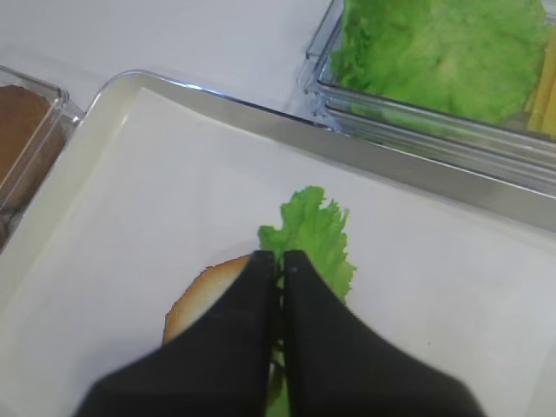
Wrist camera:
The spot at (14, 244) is 20 mm above the work surface.
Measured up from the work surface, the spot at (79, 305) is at 0 mm.
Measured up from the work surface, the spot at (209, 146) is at 0 mm.
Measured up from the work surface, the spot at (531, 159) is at 39 mm.
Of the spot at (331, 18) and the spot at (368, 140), the spot at (331, 18) is higher.
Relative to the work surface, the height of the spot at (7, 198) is 36 mm.
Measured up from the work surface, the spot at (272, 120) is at 19 mm.
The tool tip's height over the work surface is 126 mm.
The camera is 245 mm above the work surface.
